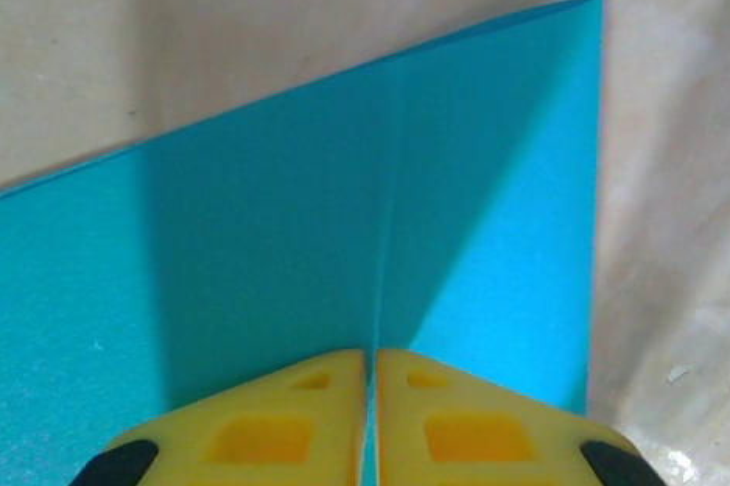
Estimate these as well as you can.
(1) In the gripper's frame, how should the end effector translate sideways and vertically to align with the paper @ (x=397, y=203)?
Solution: 0.004 meters to the right; 0.027 meters up
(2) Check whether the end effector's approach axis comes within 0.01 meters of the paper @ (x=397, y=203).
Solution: no
